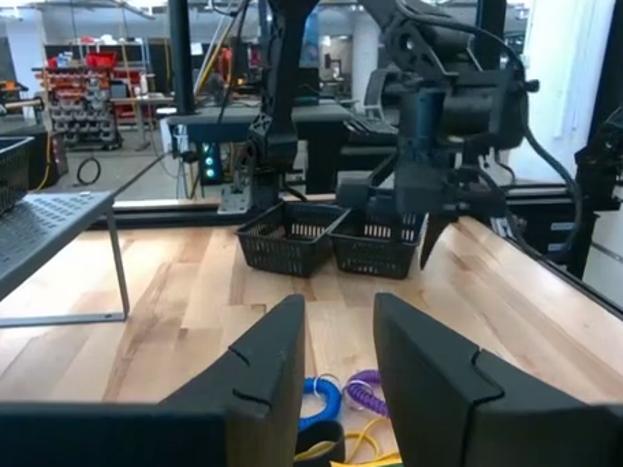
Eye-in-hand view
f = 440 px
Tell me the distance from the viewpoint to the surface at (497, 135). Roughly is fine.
Roughly 16 inches
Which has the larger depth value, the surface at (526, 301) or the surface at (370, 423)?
The surface at (526, 301)
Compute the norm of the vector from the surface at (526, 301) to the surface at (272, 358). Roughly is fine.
Roughly 20 inches
